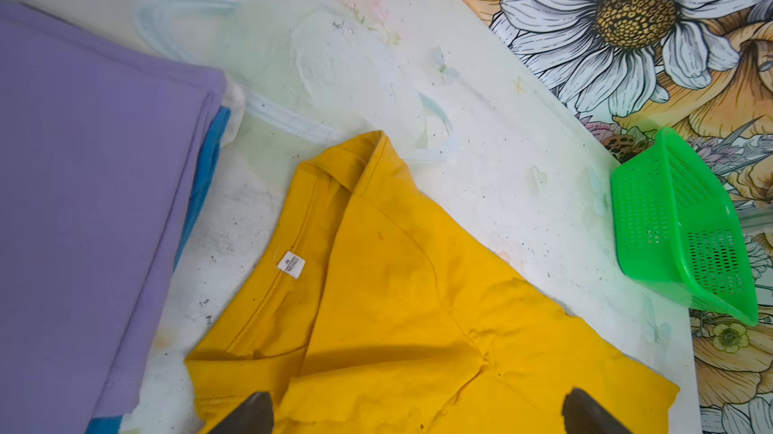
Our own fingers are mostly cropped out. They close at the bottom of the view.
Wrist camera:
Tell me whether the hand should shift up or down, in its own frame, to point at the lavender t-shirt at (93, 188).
Up.

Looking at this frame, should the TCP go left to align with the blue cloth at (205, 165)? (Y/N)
Y.

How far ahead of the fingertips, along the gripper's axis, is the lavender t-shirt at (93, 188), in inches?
3.1 inches.

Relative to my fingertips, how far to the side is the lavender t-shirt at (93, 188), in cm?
15.2 centimetres to the left.

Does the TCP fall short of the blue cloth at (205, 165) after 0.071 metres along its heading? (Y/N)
Y.

